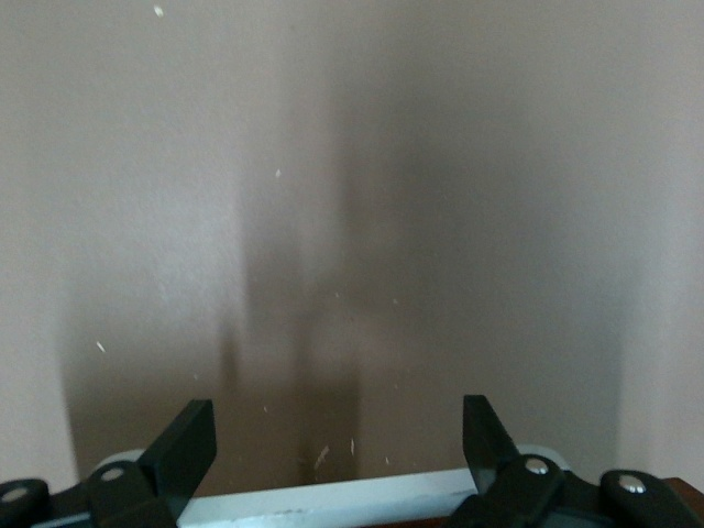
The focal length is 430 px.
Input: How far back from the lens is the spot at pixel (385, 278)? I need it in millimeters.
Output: Roughly 263 mm from the viewpoint.
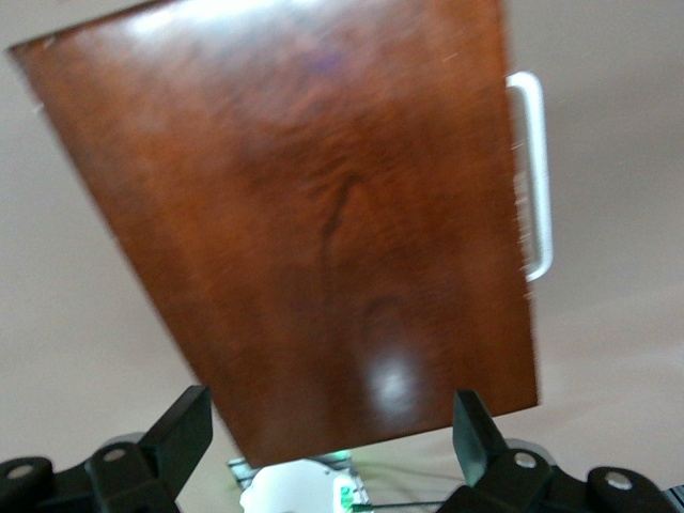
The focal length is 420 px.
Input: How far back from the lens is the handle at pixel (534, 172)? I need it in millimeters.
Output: Roughly 465 mm from the viewpoint.
